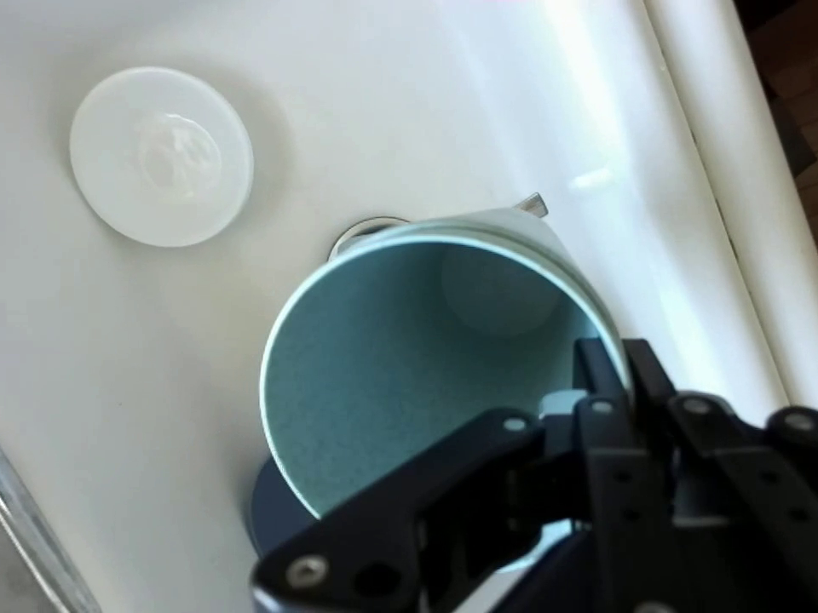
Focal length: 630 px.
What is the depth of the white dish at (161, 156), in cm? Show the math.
Physical span ≈ 14.0 cm
Edges: (71, 157), (252, 157)
Apparent span = 252 - 71 = 181 px
Distance = focal length · physical span / apparent span = 630 · 14.0 / 181 = 48.7 cm
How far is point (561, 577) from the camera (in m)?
0.09
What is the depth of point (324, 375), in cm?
18.1
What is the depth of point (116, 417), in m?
0.48
